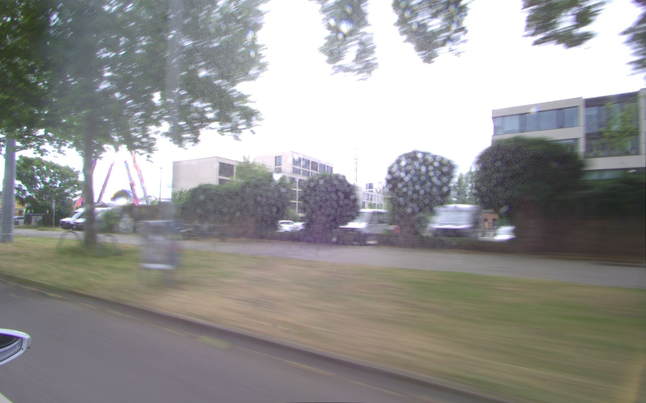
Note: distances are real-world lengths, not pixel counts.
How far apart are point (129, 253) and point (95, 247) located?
4.86 feet

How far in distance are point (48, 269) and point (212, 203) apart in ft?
45.2

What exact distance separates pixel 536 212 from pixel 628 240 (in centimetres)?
276

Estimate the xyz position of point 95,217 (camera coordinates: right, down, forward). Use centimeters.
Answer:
(-825, 35, 1195)

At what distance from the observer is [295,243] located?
16.8m

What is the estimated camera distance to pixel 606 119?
38.2m

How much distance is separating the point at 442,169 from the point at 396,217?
2908 mm

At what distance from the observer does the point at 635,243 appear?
434 inches

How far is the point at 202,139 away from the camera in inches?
613

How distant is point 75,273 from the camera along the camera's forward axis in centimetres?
740

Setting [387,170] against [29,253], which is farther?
[387,170]

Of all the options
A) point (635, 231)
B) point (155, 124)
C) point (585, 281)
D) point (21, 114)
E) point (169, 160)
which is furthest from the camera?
point (21, 114)

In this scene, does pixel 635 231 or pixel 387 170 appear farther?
pixel 387 170

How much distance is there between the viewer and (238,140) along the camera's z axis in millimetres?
15699

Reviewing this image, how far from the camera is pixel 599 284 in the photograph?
7206 mm

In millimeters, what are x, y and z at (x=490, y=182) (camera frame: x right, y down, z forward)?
(6847, -1001, 13508)

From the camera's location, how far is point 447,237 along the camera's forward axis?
14.4m

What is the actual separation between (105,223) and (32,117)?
15.4 meters

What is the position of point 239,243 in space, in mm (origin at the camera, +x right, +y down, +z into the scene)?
(-4336, 1763, 16994)

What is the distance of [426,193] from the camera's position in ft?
48.5

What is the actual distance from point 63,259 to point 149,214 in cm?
1697

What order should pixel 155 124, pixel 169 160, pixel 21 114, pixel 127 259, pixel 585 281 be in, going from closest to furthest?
pixel 169 160, pixel 585 281, pixel 155 124, pixel 127 259, pixel 21 114

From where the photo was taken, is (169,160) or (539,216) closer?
(169,160)
